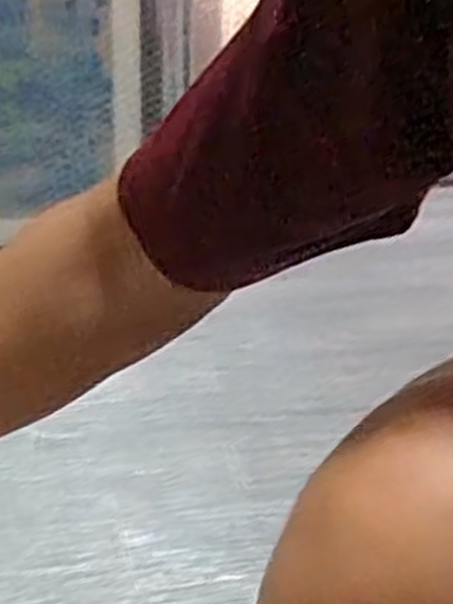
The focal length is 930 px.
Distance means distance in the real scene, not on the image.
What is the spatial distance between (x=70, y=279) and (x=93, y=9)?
76.5cm

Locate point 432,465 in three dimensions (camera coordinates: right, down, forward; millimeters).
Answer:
(63, 50, 286)

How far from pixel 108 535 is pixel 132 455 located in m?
0.100

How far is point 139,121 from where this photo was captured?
1171mm

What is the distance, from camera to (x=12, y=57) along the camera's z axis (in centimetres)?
111.3

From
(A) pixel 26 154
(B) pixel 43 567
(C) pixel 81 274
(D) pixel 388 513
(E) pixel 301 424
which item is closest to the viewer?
(D) pixel 388 513

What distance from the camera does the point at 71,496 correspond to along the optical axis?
89.3 centimetres

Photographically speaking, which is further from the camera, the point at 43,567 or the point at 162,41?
the point at 162,41

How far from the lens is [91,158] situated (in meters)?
1.164

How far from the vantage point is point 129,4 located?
1130mm

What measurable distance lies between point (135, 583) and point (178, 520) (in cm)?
8.6

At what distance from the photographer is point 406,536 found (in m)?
0.277

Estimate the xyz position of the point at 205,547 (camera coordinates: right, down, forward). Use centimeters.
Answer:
(-1.9, 23.4, 86.6)

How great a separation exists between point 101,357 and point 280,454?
565 millimetres

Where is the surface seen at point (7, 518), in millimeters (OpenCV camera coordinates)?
(-211, 208, 867)

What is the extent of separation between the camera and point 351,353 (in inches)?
44.77

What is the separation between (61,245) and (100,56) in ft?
2.486

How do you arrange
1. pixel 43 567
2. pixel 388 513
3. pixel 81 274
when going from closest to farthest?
pixel 388 513 → pixel 81 274 → pixel 43 567

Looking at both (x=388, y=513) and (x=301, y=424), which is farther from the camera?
(x=301, y=424)

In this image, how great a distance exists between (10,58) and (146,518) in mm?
569

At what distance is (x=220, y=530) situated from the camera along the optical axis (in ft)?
2.906

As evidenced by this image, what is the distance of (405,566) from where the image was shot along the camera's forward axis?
0.902ft

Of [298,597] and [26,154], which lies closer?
[298,597]
